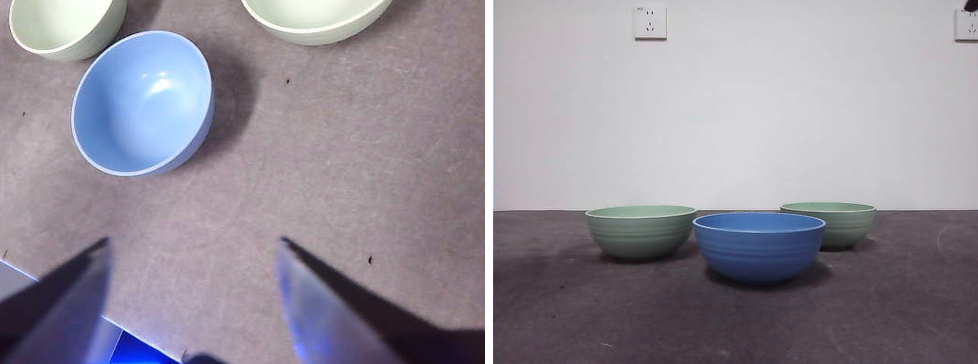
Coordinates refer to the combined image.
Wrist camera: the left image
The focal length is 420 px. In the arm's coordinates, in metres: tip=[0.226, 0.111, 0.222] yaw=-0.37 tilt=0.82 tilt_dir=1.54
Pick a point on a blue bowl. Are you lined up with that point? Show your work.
Blue bowl: at (143, 104)
Going straight down, the gripper lands at: (286, 301)
Gap right in the picture ≈ -0.127 m
Gap up in the picture ≈ 0.191 m
Picture right, in the arm's axes = (cos(yaw), sin(yaw)) = (cos(-0.37), sin(-0.37)) = (0.932, -0.362)
Picture up, in the arm's axes = (-sin(yaw), cos(yaw)) = (0.362, 0.932)
Move = gap right · picture right + gap up · picture up = -0.127 · (0.932, -0.362) + 0.191 · (0.362, 0.932) = (-0.049, 0.224) m
Goal = tip + move = (0.226, 0.111) + (-0.049, 0.224) = (0.177, 0.335) m
Length of the move = √((-0.049)² + 0.224²) = 0.229 m
Lined up (within 0.02 m)? 0.229 ≥ 0.02, so no
